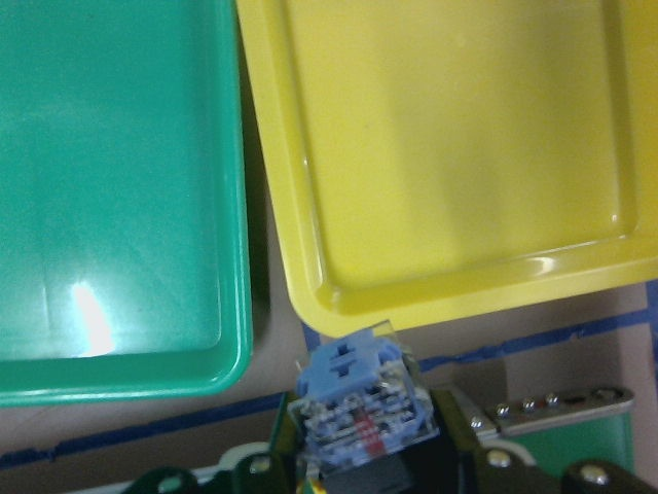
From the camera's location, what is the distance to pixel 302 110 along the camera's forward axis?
0.294 meters

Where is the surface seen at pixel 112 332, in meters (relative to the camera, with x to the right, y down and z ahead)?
(-0.137, 0.054, 0.301)

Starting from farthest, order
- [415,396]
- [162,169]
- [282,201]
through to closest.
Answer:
[162,169] → [282,201] → [415,396]

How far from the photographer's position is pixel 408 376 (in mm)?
131

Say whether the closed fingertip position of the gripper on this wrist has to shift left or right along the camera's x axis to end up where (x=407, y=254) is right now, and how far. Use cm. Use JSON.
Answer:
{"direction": "right", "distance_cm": 3.8}

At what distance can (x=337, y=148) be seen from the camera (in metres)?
0.299

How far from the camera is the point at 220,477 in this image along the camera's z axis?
10.6 centimetres

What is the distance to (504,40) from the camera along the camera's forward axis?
0.299 metres

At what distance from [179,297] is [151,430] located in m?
0.090

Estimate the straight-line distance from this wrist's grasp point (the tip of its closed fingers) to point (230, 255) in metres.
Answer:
0.150

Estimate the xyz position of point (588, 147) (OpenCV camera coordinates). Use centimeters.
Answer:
(16.8, -6.5, 31.1)

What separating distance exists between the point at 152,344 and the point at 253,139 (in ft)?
0.472

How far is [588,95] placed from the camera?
30.8cm

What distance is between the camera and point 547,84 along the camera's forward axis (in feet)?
1.000

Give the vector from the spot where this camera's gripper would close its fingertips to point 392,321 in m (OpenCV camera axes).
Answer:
(0.025, -0.013, 0.126)

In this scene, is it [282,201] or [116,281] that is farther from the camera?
[116,281]

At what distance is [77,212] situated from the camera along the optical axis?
29.1cm

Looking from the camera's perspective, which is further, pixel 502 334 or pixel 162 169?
pixel 502 334

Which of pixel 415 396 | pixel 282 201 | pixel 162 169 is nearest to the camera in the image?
pixel 415 396

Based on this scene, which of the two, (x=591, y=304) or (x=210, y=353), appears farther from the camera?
(x=591, y=304)

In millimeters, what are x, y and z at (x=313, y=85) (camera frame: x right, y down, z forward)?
(-11, -99, 293)

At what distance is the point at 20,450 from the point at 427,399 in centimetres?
30.1

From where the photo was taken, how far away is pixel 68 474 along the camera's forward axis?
30.9 centimetres

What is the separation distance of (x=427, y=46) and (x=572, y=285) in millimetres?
172

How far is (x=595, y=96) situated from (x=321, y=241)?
7.90 inches

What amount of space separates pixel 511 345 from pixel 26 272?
0.316 metres

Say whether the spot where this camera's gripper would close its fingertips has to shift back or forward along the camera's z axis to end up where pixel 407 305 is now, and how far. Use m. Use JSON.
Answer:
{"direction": "forward", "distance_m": 0.127}
